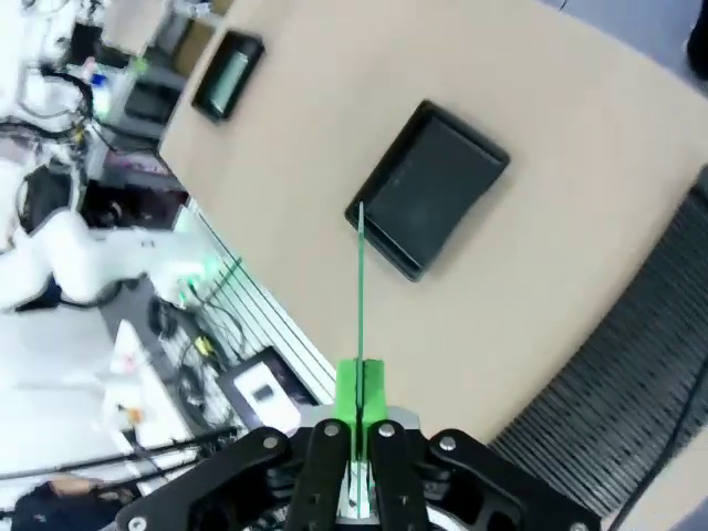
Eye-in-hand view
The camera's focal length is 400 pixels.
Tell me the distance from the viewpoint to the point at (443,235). The point at (443,235) appears at a camera distance of 47.6cm.
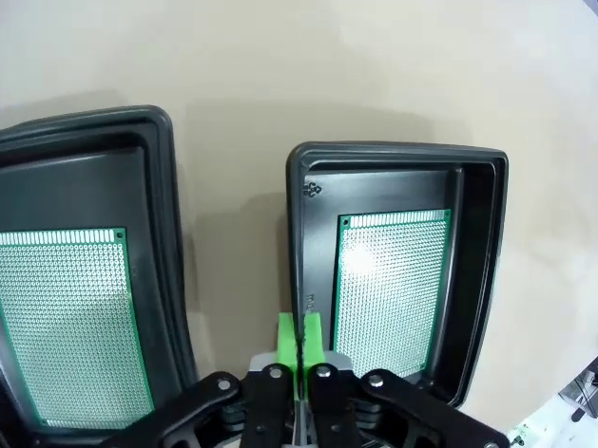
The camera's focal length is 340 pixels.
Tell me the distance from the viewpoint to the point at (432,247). The point at (432,247) appears at a camera distance of 19.1cm.
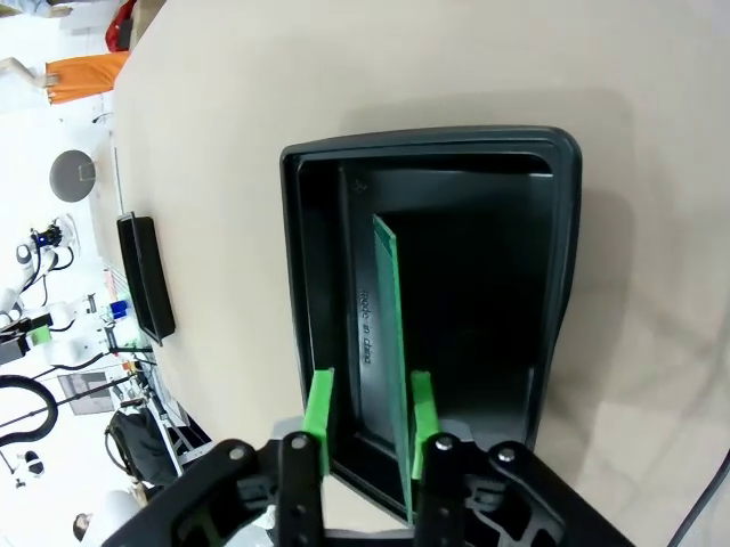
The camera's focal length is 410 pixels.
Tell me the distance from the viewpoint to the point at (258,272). The point at (258,272) appears at a camera distance of 30.1cm.
